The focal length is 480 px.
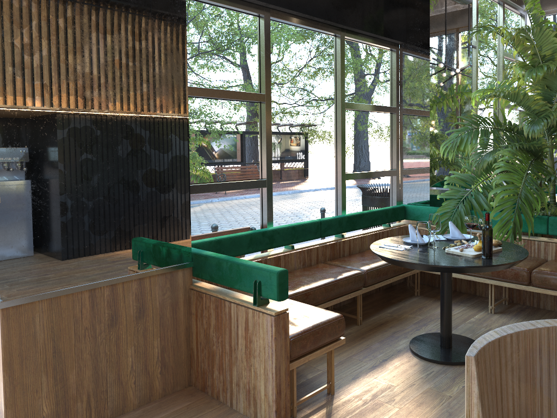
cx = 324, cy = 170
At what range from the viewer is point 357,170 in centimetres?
497

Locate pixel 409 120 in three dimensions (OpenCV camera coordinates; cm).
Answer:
(94, -55, 535)

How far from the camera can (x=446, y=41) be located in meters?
5.43

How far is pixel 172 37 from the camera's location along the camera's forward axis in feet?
9.46

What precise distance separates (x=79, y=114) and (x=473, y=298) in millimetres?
3827

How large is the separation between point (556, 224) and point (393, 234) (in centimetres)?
160

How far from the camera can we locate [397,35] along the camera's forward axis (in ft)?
17.1

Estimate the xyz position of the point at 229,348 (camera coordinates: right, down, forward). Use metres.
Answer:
(-0.54, 1.02, 2.76)

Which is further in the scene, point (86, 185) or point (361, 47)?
point (361, 47)

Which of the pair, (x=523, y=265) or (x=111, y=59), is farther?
(x=523, y=265)

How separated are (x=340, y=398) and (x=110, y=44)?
2.39 meters

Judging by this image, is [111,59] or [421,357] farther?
[421,357]

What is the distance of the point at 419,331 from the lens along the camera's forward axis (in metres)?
3.87

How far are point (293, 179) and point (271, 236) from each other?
0.65 metres

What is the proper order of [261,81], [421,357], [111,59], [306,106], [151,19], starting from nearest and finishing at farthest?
[111,59], [151,19], [421,357], [261,81], [306,106]

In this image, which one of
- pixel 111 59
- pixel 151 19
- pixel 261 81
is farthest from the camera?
pixel 261 81

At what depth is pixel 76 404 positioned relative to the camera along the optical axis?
252 centimetres

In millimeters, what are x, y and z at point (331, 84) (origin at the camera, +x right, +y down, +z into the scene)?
(66, -829, 4641)

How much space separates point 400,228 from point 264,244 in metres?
1.97

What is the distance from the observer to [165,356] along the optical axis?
9.51 feet

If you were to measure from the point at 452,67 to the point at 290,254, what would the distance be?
118 inches

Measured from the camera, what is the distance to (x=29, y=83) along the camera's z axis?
2.32m

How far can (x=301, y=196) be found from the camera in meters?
4.37
